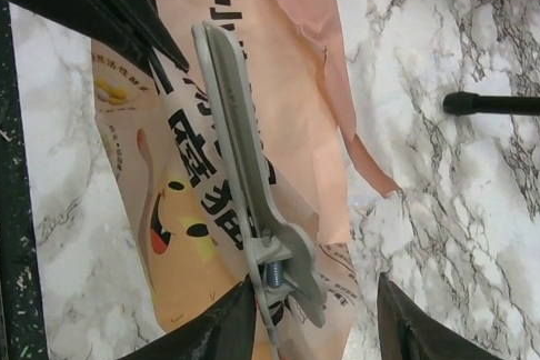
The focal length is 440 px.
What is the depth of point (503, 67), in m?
0.362
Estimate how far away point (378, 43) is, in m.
0.350
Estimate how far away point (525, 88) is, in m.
0.362
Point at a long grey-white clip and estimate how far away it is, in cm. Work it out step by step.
Position in the image: (278, 246)
Opposite edges: (222, 29), (291, 296)
Size in pixels = √((291 - 222)² + (296 - 29)²) = 276 px
Actual size ≈ 9.2 cm
Distance = focal length × actual size / size in pixels = 440 × 9.2 / 276 = 14.7 cm
